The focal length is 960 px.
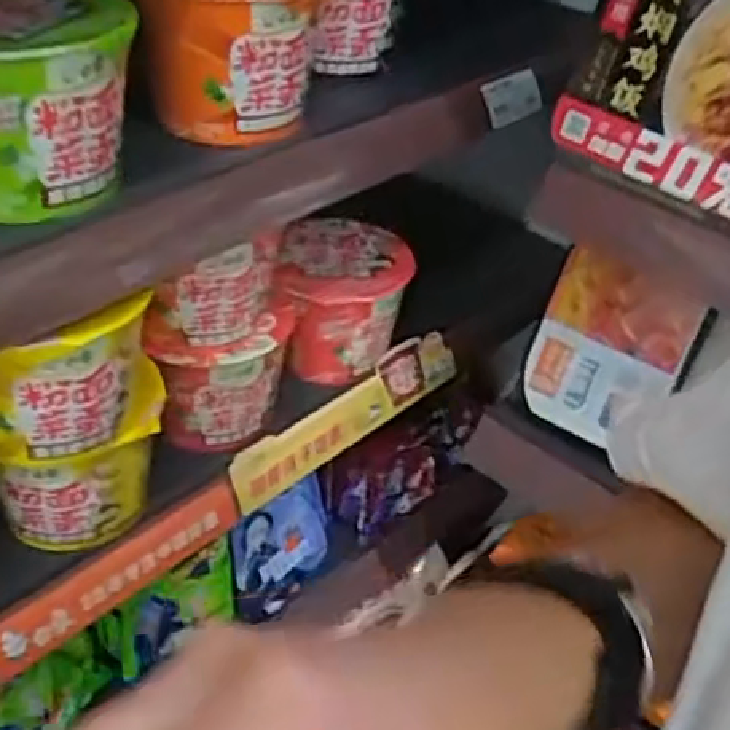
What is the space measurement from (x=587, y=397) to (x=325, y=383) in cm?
24.7

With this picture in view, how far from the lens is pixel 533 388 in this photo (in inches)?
34.24

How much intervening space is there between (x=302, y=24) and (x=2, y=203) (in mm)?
237

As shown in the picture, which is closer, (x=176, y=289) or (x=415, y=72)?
(x=176, y=289)

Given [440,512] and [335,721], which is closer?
[335,721]

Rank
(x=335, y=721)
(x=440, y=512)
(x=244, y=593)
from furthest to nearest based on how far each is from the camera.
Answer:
(x=440, y=512), (x=244, y=593), (x=335, y=721)

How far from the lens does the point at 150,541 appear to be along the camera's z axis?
2.526ft

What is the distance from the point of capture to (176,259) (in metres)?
0.63

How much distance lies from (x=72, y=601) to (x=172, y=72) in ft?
1.31

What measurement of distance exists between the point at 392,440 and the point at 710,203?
54.0 centimetres

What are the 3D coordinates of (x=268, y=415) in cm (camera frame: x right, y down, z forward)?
(-8.6, 4.5, 85.1)

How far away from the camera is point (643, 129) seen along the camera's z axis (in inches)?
26.22

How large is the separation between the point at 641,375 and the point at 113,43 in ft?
1.65

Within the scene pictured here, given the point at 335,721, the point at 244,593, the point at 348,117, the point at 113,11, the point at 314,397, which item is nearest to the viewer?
the point at 335,721

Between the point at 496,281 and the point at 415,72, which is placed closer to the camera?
the point at 415,72

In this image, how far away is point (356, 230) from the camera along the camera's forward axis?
962mm

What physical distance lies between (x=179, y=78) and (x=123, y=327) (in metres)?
0.19

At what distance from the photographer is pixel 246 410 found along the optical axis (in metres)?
0.83

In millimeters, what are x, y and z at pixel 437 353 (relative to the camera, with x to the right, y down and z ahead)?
(75, -12, 992)

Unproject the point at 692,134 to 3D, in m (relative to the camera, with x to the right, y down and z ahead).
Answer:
(0.221, -0.156, 0.648)

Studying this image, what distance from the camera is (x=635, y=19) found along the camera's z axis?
65.4 centimetres

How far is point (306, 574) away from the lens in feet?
3.65

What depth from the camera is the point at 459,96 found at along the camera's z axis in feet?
2.50
